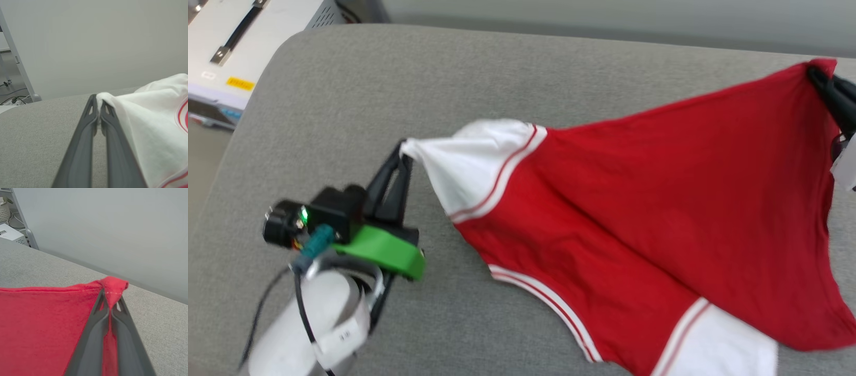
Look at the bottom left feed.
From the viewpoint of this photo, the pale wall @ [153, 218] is 385 millimeters away.
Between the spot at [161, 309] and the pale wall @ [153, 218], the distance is 249 millimeters.
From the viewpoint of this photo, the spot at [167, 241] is 407 millimeters away.
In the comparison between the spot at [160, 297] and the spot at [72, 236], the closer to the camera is the spot at [160, 297].
